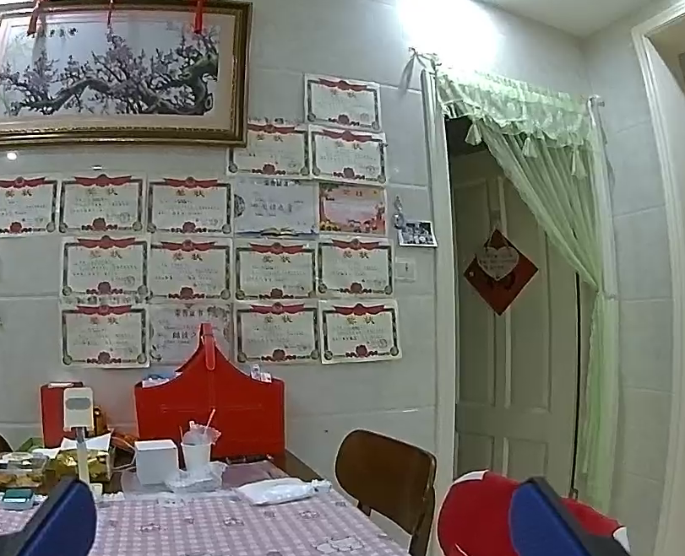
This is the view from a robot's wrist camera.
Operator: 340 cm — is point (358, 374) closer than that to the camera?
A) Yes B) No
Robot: A
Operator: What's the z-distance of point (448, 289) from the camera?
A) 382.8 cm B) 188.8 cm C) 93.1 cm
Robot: B
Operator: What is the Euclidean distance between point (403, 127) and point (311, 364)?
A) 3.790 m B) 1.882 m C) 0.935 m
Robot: C
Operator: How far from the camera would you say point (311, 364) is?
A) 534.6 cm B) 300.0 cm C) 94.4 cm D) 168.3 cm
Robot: D
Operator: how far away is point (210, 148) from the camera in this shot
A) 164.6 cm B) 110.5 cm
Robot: A
